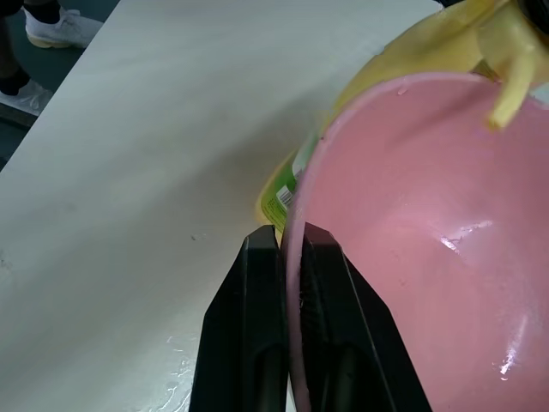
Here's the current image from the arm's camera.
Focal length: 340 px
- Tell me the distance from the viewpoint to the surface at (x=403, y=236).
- Around 14.2 cm.
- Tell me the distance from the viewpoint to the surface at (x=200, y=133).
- Around 29.7 cm.
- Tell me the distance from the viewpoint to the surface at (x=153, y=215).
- Around 25.2 cm.
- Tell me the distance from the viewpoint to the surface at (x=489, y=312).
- Around 14.5 cm.
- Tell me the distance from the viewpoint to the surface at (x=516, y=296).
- Around 14.6 cm.
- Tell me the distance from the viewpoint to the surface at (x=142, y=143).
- Around 27.3 cm.
